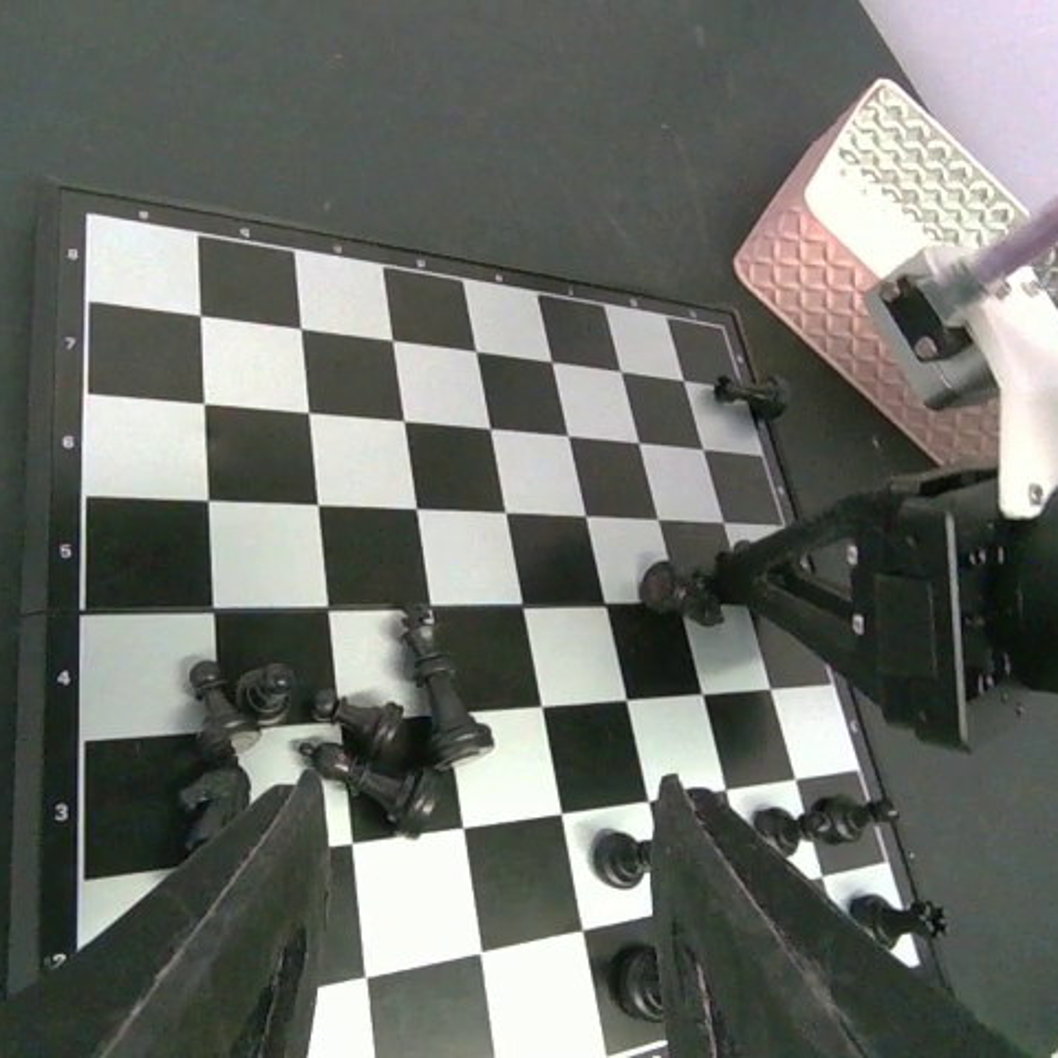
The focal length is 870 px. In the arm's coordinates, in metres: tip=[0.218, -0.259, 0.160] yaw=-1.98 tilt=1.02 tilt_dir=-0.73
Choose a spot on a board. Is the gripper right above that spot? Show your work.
Board: pixel (300, 435)
Going straight down, the gripper lands at: (233, 918)
Offset right in the image ≈ -0.001 m
Offset up in the image ≈ 0.135 m
Image right, in the arm's axes = (cos(yaw), sin(yaw)) = (cos(-1.98), sin(-1.98)) = (-0.398, -0.917)
Image up, in the arm's axes = (-sin(yaw), cos(yaw)) = (0.917, -0.398)
Move = offset right × image right + offset up × image up = -0.001 × (-0.398, -0.917) + 0.135 × (0.917, -0.398) = (0.124, -0.053) m
New position = tip + move = (0.218, -0.259) + (0.124, -0.053) = (0.342, -0.312) m
Distance to move = √(0.124² + (-0.053)²) = 0.135 m
Lined up (within 0.02 m)? 0.135 ≥ 0.02, so no
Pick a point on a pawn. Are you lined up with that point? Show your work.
Pawn: pixel (408, 799)
Going straight down, the gripper lands at: (233, 918)
Offset right in the image ≈ 0.036 m
Offset up in the image ≈ 0.028 m
Image right, in the arm's axes = (cos(yaw), sin(yaw)) = (cos(-1.98), sin(-1.98)) = (-0.398, -0.917)
Image up, in the arm's axes = (-sin(yaw), cos(yaw)) = (0.917, -0.398)
Move = offset right × image right + offset up × image up = 0.036 × (-0.398, -0.917) + 0.028 × (0.917, -0.398) = (0.011, -0.044) m
New position = tip + move = (0.218, -0.259) + (0.011, -0.044) = (0.229, -0.303) m
Distance to move = √(0.011² + (-0.044)²) = 0.045 m
Lined up (within 0.02 m)? 0.045 ≥ 0.02, so no
